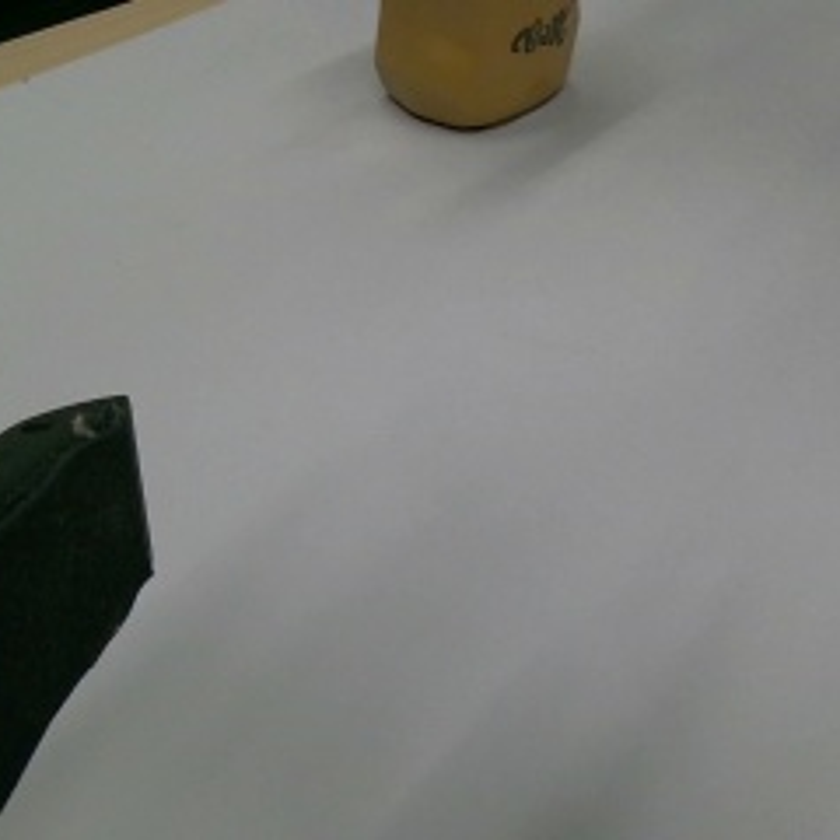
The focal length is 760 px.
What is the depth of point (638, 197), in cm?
27.1
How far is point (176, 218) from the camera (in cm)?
25.7
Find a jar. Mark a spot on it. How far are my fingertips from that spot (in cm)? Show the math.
Where the fingertips would meet: pixel (534, 463), depth ≈ 11.2 cm
Jar: pixel (477, 61), depth ≈ 27.7 cm
Forward = object depth − fingertip depth = 27.7 − 11.2 = 16.5 cm
Right of the fingertips ≈ -0.5 cm
Down from the fingertips ≈ -13.8 cm
Straight-line distance = √(forward² + right² + down²) = √(16.5² + (-0.5)² + (-13.8)²) = 21.5 cm
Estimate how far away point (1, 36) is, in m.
0.91
